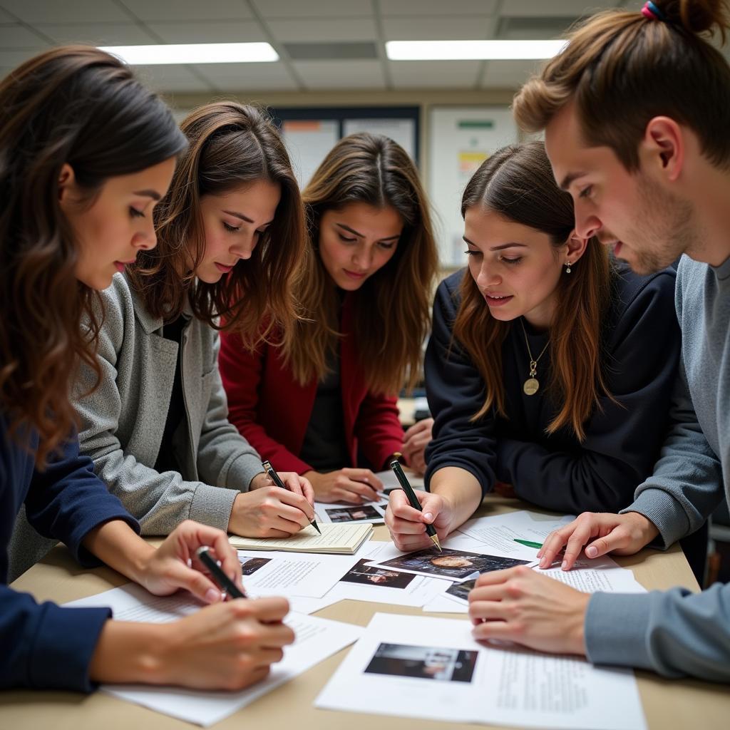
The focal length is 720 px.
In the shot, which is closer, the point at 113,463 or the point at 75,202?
the point at 75,202

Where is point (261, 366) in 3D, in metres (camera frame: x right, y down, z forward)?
(-0.27, 0.00, 1.84)

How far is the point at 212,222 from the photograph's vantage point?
55.6 inches

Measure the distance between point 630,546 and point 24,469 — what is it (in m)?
0.91

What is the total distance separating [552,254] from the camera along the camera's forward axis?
1434mm

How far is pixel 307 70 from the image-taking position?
486 cm

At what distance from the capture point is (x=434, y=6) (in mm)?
3855

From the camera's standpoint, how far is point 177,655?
77 cm

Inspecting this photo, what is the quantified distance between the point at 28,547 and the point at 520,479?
94 centimetres

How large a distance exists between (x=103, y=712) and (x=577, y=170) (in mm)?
913

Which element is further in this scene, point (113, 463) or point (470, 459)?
point (470, 459)

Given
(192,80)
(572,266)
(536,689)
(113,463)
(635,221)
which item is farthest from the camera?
(192,80)

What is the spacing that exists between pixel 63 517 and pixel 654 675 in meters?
0.84

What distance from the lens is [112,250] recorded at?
38.0 inches

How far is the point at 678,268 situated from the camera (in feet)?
4.42

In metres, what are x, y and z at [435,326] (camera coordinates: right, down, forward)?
(0.16, -0.09, 1.65)

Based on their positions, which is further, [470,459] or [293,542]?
[470,459]

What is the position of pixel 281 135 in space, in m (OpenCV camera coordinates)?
(-0.18, -0.50, 1.57)

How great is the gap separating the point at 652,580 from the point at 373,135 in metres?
1.27

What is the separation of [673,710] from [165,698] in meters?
0.53

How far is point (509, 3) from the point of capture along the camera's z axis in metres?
3.82

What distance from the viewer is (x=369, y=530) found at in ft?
4.28

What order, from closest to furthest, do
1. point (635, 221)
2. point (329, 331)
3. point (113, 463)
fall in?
point (635, 221) < point (113, 463) < point (329, 331)
